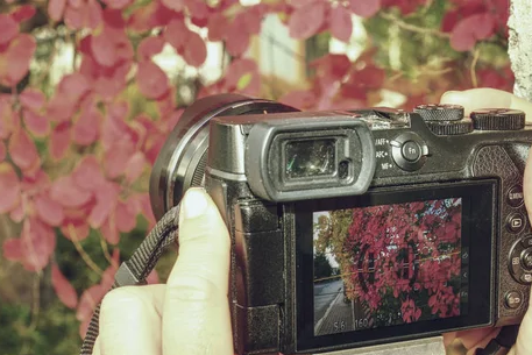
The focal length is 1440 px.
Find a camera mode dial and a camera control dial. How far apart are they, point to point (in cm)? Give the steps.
Camera mode dial: at (498, 120), depth ≈ 48.0 cm
Camera control dial: at (440, 112), depth ≈ 47.8 cm
Difference in the image plane ≈ 2.0 cm
Depth difference = 48.0 - 47.8 = 0.2 cm
Distance = sqrt(difference in the image plane^2 + depth difference^2) = sqrt(2.0^2 + 0.2^2) = 2.0 cm
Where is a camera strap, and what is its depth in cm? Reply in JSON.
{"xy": [121, 278], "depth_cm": 48.7}
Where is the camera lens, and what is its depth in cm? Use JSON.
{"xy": [194, 146], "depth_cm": 50.6}
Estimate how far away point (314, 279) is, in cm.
45.9
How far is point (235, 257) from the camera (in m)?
0.45
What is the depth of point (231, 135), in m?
0.44
